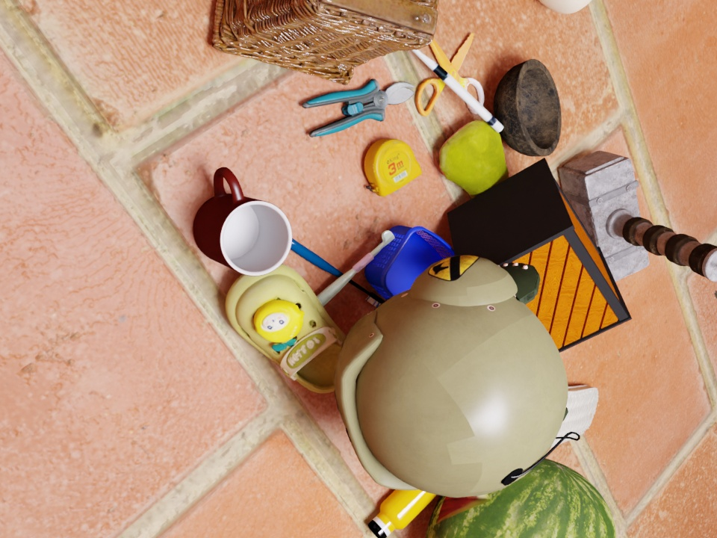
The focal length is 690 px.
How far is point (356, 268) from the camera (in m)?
0.78
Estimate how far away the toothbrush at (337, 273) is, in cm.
79.4
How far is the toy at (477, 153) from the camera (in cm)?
86.4
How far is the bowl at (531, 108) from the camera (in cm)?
88.1
